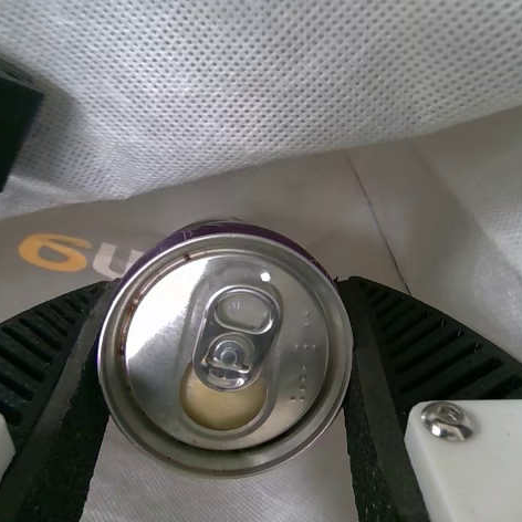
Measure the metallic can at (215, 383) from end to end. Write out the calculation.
Actual span ≈ 5.4 cm
Edges: (187, 469), (266, 230)
Span in pixels = √((266 - 187)² + (469 - 230)²) = 252 px
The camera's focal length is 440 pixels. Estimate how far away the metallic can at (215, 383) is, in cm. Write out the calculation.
Depth = focal length × actual span / span in pixels = 440 × 5.4 / 252 = 9.4 cm
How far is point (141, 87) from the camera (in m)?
0.083
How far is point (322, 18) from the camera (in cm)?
7.2
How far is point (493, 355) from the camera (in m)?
0.082
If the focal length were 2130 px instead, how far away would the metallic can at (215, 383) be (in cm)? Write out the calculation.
Depth = focal length × actual span / span in pixels = 2130 × 5.4 / 252 = 45.6 cm
